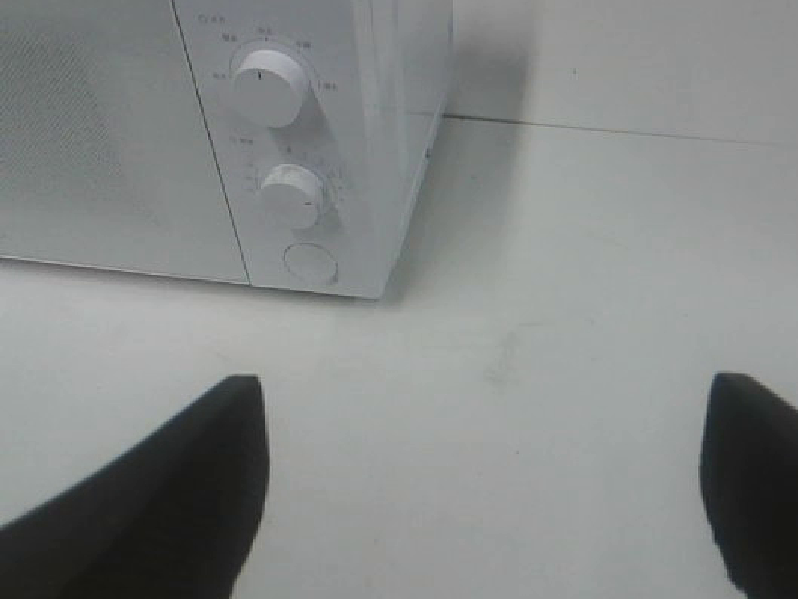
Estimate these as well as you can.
Q: Would a 0.42 m forward shift leave the gripper's fingertips beyond the knob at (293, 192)? True or false?
A: true
Q: In what sideways direction, relative to this photo, does the round button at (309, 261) have to be moved to line up with the gripper?
A: right
Q: Would the gripper's fingertips stop short of the round button on a forward move of 0.15 m? True or false?
A: true
Q: Are the jaws located left of the knob in this frame? True or false?
A: false
